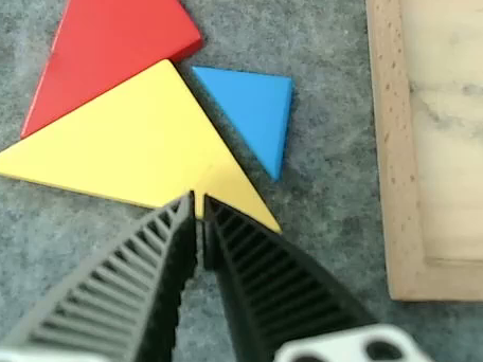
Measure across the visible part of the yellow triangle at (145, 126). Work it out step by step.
True size: about 4.4 cm
Endpoints: (130, 203), (158, 62)
Size in pixels = sqrt((158 - 130)^2 + (203 - 62)^2) = 144 px
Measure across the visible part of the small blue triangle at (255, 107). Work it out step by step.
True size: about 2.2 cm
Endpoints: (233, 124), (291, 81)
Size in pixels = sqrt((291 - 233)^2 + (124 - 81)^2) = 72 px
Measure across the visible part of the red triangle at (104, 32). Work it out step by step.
True size: about 4.1 cm
Endpoints: (62, 17), (182, 59)
Size in pixels = sqrt((182 - 62)^2 + (59 - 17)^2) = 127 px
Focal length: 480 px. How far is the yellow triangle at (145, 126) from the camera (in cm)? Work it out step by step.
Distance from the camera = focal length * true size / size in pixels = 480 * 4.4 / 144 = 14.7 cm
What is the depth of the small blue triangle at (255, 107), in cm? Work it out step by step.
Distance from the camera = focal length * true size / size in pixels = 480 * 2.2 / 72 = 14.7 cm
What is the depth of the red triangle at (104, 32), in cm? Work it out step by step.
Distance from the camera = focal length * true size / size in pixels = 480 * 4.1 / 127 = 15.5 cm
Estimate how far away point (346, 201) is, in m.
0.145
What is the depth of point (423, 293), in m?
0.134
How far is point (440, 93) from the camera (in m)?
0.152
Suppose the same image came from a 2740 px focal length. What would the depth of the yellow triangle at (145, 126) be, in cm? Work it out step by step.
Distance from the camera = focal length * true size / size in pixels = 2740 * 4.4 / 144 = 83.7 cm
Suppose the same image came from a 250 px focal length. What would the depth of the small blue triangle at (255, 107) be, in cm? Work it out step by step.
Distance from the camera = focal length * true size / size in pixels = 250 * 2.2 / 72 = 7.6 cm
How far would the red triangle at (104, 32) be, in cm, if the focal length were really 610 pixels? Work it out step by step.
Distance from the camera = focal length * true size / size in pixels = 610 * 4.1 / 127 = 19.7 cm
